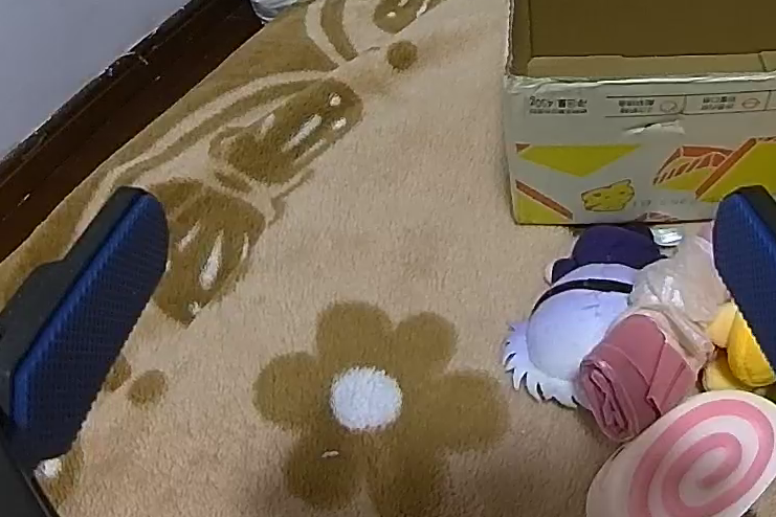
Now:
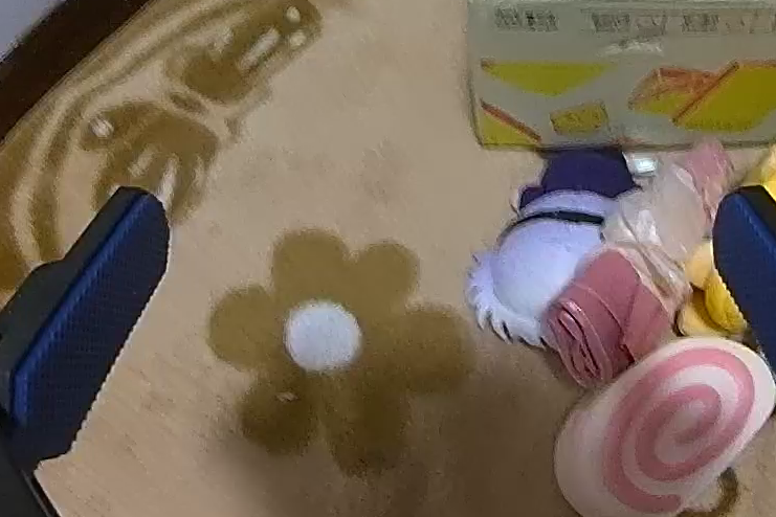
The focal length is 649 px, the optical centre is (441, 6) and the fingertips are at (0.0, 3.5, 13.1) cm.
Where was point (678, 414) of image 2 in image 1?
[701, 460]
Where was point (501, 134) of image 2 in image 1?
[534, 212]
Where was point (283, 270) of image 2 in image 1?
[327, 339]
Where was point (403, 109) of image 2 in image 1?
[441, 191]
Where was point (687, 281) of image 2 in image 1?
[710, 341]
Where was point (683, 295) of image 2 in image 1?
[706, 355]
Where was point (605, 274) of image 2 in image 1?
[632, 335]
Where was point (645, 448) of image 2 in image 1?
[670, 492]
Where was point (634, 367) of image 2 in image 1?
[660, 420]
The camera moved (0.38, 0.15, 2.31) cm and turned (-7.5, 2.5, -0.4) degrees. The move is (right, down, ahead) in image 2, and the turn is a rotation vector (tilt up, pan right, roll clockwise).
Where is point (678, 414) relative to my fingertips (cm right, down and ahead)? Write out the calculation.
Same point in image 1: (701, 460)
Lens distortion: too large to triangulate
Estimated depth ≈ 17.2 cm
Right of the camera ≈ 7.8 cm
Down from the camera ≈ 13.5 cm
Offset = (right, down, depth) - fingertips = (7.8, 13.5, 17.2) - (0.0, 3.5, 13.1) = (7.8, 10.0, 4.1) cm
Would closing now pinch that exact spot? no
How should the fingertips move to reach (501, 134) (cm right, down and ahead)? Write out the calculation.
Same point in image 1: (534, 212)
Lens distortion: too large to triangulate
Estimated depth ≈ 32.2 cm
Right of the camera ≈ 3.0 cm
Down from the camera ≈ 6.5 cm
Offset = (right, down, depth) - fingertips = (3.0, 6.5, 32.2) - (0.0, 3.5, 13.1) = (3.0, 3.0, 19.1) cm
Would closing now pinch that exact spot? no
